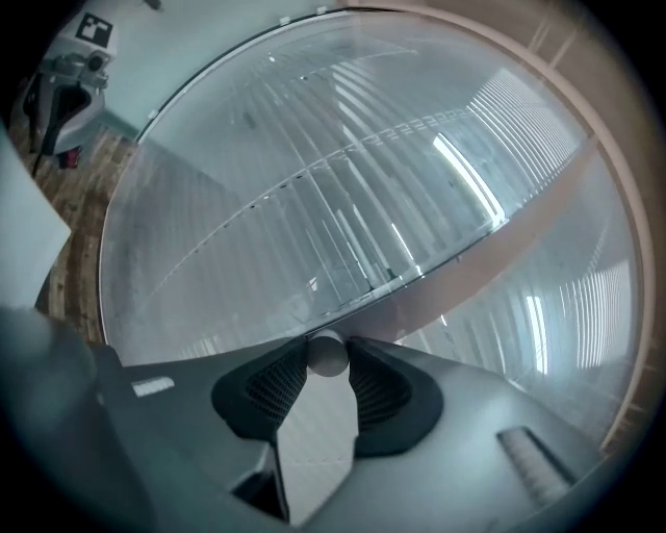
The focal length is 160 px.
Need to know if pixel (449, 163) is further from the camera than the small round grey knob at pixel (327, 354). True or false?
true
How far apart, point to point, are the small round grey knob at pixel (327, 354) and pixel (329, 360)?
Approximately 0.5 centimeters.
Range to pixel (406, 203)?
It's 13.4 centimeters away.
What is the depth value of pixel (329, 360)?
Its depth is about 10.3 centimeters.
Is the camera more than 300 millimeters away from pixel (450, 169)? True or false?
false
